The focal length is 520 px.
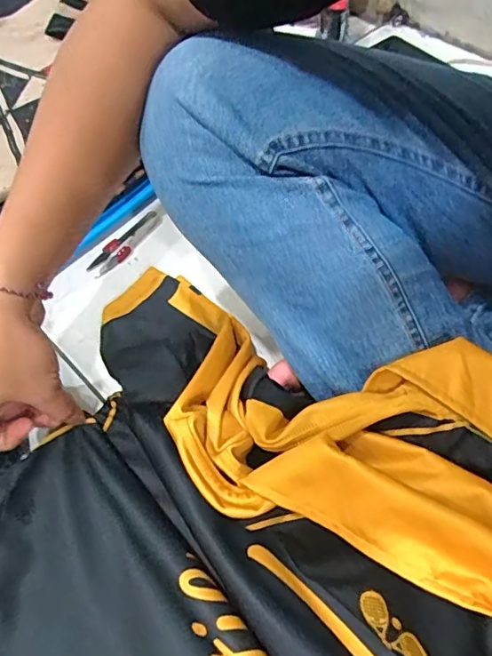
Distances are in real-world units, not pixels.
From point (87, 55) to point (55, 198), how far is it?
9.3 cm

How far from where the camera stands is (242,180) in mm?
327

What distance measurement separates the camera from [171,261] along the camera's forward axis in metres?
0.556

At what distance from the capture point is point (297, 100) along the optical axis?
323 millimetres

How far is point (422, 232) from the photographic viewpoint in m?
0.374

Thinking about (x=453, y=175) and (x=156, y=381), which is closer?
(x=453, y=175)

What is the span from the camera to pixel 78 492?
1.348 feet

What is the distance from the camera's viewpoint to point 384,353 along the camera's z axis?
34.4 centimetres

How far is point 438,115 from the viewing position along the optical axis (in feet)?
1.158

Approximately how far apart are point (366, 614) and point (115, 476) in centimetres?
21.3

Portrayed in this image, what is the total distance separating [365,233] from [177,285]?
247 millimetres

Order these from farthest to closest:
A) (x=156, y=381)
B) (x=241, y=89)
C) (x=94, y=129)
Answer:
(x=156, y=381) > (x=94, y=129) > (x=241, y=89)

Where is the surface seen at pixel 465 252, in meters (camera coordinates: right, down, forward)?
(0.164, -0.057, 0.392)

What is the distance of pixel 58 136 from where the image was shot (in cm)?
35.1

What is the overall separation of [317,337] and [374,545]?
0.439 feet

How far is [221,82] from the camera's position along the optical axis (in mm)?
321

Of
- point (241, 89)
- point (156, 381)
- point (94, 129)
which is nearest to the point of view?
point (241, 89)

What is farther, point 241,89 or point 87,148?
point 87,148

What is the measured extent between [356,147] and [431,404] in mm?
169

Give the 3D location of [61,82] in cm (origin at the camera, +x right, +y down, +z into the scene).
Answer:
(-12.1, -16.1, 34.3)

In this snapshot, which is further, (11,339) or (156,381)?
(156,381)

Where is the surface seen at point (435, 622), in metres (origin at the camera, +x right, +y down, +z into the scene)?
(0.117, 0.181, 0.323)

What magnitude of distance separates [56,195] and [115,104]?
0.072m
